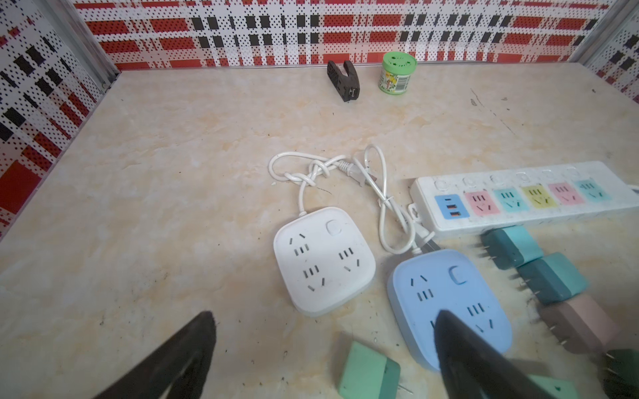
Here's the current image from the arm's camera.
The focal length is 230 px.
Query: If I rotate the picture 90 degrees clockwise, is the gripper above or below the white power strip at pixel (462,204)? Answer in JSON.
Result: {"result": "above"}
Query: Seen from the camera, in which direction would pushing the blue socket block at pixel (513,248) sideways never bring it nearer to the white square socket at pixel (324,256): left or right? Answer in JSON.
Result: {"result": "right"}
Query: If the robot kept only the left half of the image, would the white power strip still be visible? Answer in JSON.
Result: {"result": "no"}
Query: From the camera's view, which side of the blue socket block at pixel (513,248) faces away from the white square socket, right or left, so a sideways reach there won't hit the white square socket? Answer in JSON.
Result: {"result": "right"}
